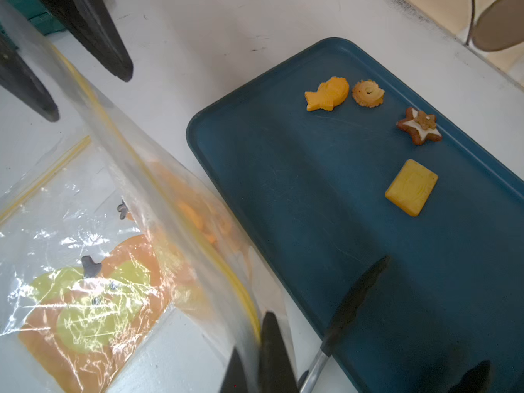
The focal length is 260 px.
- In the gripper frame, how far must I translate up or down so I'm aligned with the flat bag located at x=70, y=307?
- down 114mm
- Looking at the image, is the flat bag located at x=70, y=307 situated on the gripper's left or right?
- left
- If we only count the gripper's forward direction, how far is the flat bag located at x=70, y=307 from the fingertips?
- 101mm
